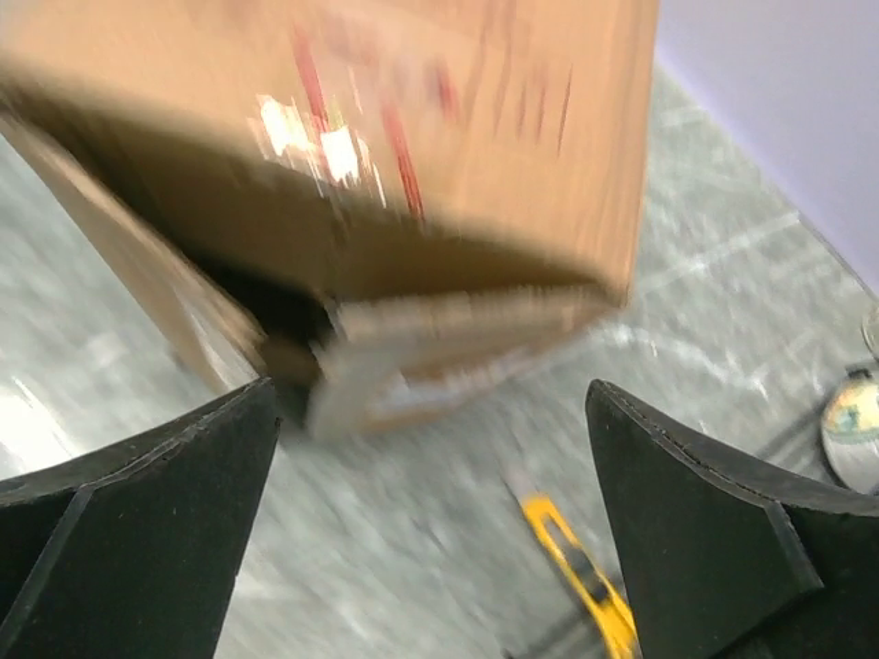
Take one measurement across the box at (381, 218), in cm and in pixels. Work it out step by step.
Physical size ≈ 17.5 cm
Edges: (74, 218), (639, 218)
Size in the image = 639 − 74 = 565 px
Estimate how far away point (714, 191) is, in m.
0.54
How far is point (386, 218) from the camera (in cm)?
14.9
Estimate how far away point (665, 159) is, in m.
0.54
